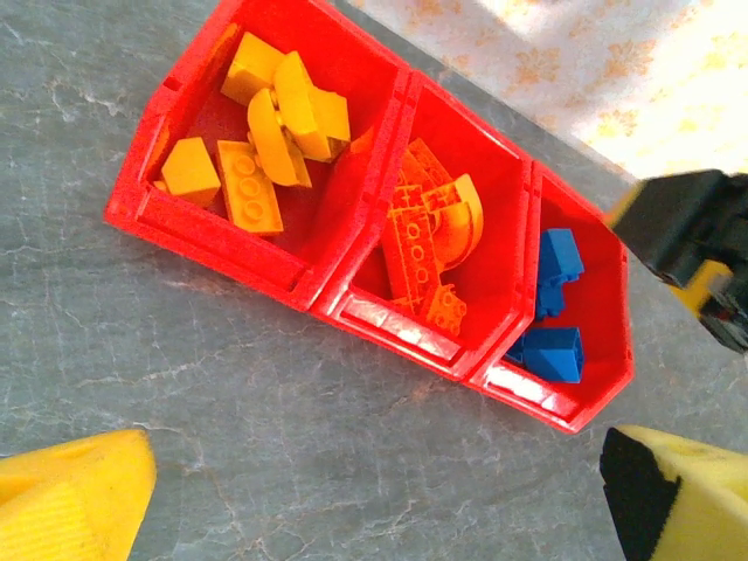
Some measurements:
Question: Could a parallel gripper set to 11 cm close around the studded blue brick near <554, 355>? Answer in JSON.
Answer: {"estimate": true}

Question: Let me know the depth of the studded blue brick near <554, 355>. I need it in cm. Answer in JSON.
Answer: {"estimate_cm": 35.0}

